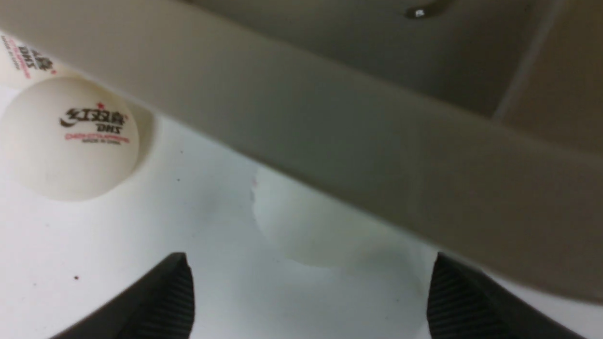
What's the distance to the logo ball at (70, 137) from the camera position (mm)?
Approximately 121 mm
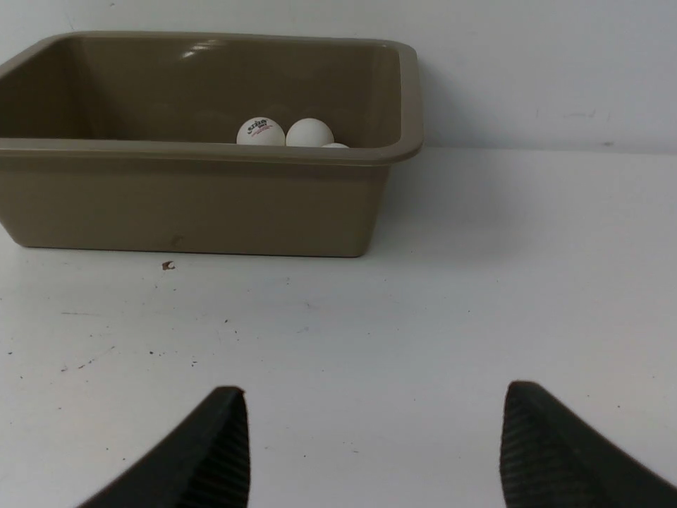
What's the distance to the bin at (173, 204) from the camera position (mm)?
Approximately 397 mm
